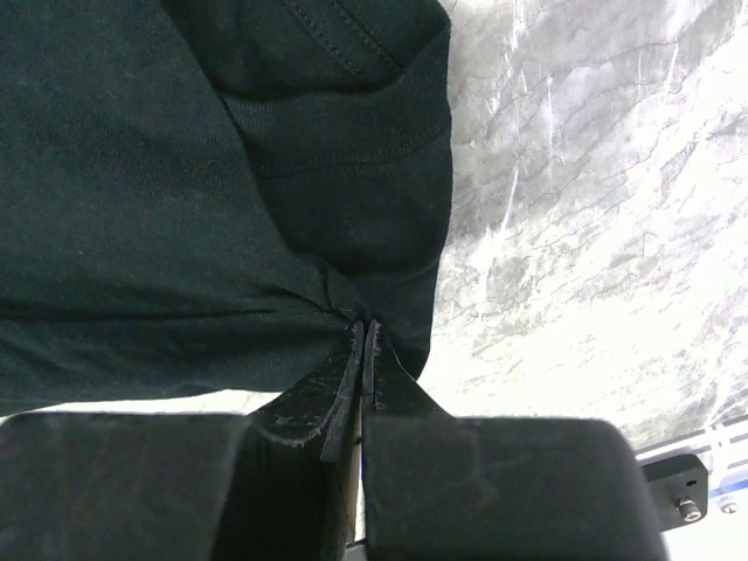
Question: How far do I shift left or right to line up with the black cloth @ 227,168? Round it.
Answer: Left 4 cm.

